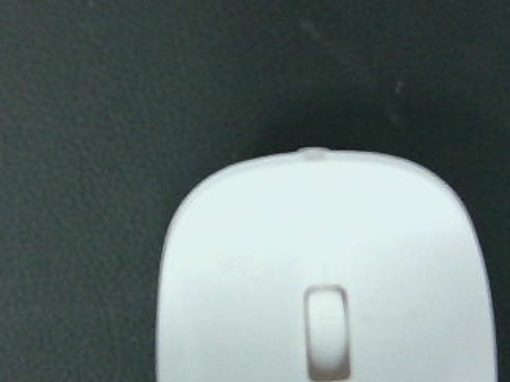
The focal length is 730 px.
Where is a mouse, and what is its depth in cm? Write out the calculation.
Location: (327, 332)
Edges: (157, 358), (495, 358)
Size in the image = 495 - 157 = 338 px
Physical size ≈ 5.8 cm
Distance from the camera = focal length × physical size / size in the image = 730 × 5.8 / 338 = 12.5 cm
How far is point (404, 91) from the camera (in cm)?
14.5
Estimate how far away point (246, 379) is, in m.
0.123
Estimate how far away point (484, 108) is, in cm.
14.7
